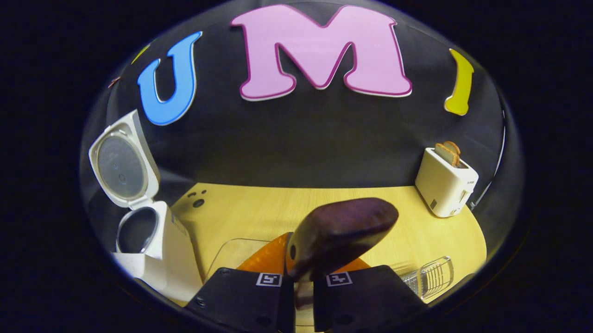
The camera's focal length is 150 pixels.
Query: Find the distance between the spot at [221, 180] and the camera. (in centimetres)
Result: 51.2
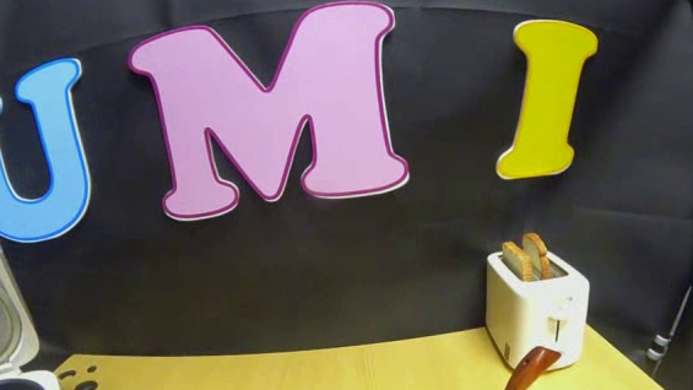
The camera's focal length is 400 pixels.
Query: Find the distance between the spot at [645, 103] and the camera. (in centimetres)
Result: 55.8
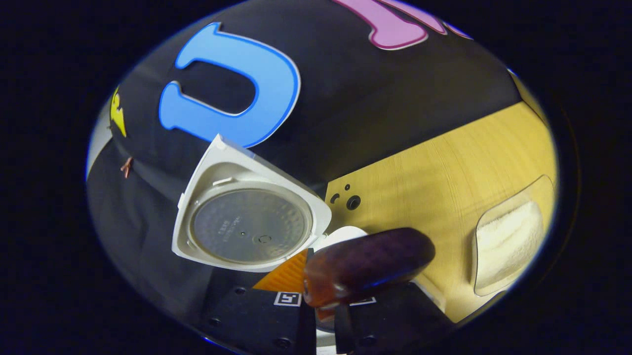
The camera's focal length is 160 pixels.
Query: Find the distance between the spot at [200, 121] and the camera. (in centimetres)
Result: 22.1
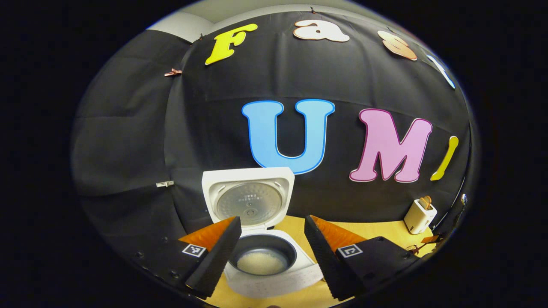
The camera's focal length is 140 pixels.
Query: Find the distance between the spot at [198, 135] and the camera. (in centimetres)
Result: 63.1
